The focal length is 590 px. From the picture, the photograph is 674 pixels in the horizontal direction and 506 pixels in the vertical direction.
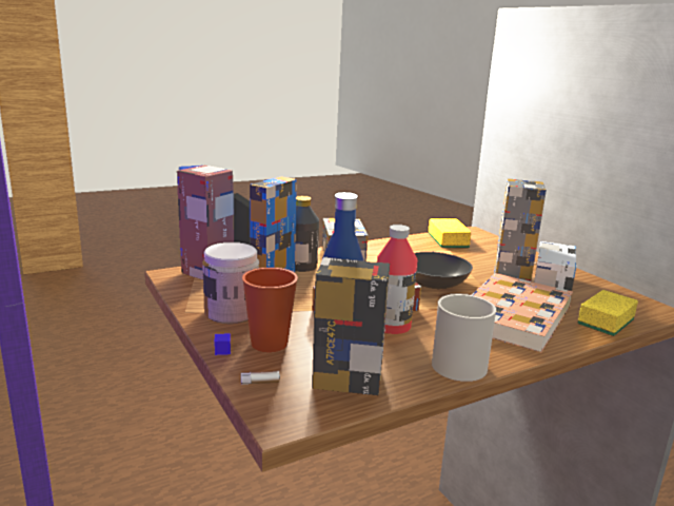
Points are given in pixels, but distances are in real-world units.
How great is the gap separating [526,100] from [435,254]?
44.0 cm

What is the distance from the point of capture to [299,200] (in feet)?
3.744

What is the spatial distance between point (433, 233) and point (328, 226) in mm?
298

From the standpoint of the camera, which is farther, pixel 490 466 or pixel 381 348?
pixel 490 466

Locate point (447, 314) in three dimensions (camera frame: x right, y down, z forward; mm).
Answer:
(149, 83, 793)

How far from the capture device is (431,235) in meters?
1.424

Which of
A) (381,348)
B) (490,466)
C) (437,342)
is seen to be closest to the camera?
(381,348)

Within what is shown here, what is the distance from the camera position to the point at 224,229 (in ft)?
3.640

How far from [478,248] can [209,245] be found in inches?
24.80

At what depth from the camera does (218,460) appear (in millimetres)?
1922

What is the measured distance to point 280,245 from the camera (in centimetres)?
110.1

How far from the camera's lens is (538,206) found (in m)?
1.082

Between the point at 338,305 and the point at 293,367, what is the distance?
5.85 inches

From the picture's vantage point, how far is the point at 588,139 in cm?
119.7

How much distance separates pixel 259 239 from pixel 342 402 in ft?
1.344

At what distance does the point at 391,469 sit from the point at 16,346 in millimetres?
1621

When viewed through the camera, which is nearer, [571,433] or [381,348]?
[381,348]

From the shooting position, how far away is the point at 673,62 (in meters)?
1.025

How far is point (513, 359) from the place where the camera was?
0.870 m

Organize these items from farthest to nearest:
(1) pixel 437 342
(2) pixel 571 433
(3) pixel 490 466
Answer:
(3) pixel 490 466 → (2) pixel 571 433 → (1) pixel 437 342

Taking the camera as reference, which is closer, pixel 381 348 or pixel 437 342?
pixel 381 348

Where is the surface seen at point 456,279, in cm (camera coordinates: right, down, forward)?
(22.0, 4.9, 107.7)

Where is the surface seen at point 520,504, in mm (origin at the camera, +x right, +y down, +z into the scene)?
(476, 651, 1510)
